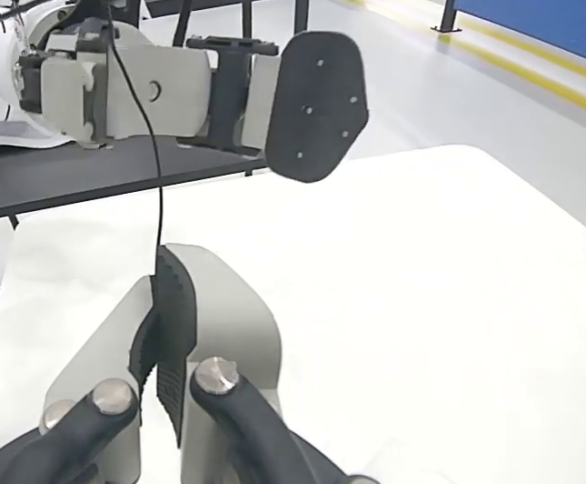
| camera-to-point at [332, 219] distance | 47.9 centimeters |
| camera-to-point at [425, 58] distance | 198.5 centimeters |
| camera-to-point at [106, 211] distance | 46.8 centimeters |
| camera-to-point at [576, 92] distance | 174.2 centimeters |
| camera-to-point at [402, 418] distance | 33.0 centimeters |
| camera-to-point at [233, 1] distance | 69.0 centimeters |
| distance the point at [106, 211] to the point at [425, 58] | 183.1 centimeters |
